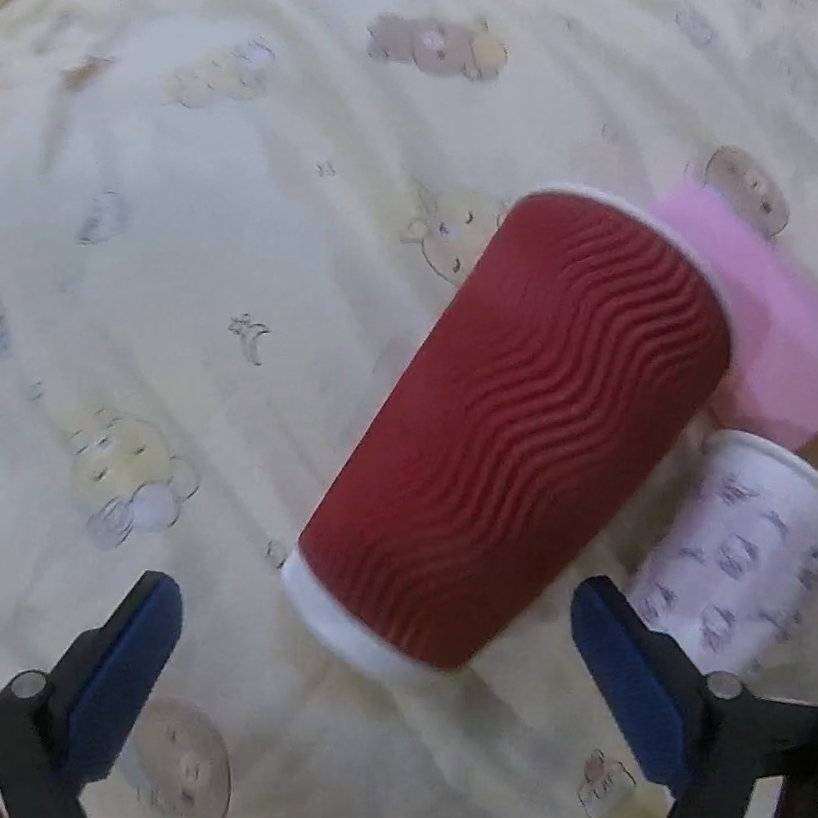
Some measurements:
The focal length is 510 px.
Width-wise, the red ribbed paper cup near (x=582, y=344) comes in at 6.4 cm.
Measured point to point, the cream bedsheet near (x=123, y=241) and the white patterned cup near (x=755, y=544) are 26.0 cm apart.
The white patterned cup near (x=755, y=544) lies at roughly 10.5 cm from the camera.
